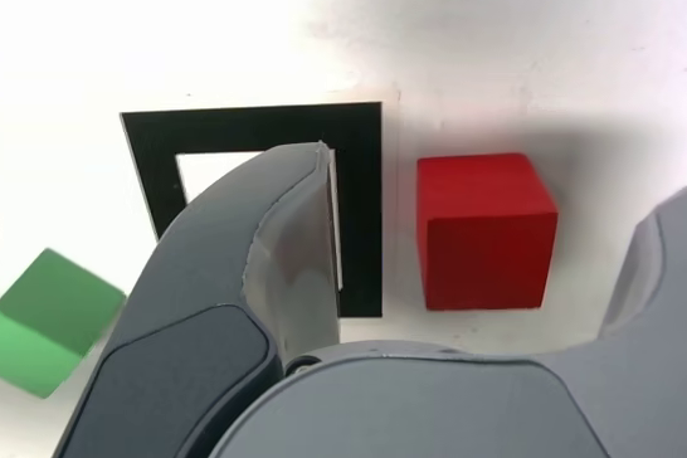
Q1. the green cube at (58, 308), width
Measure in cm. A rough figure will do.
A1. 4 cm

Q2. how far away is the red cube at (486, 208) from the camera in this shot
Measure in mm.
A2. 152 mm

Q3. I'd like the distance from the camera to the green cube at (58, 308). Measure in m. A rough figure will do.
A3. 0.20 m

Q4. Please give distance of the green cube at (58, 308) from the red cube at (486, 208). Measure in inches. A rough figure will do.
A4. 7 in

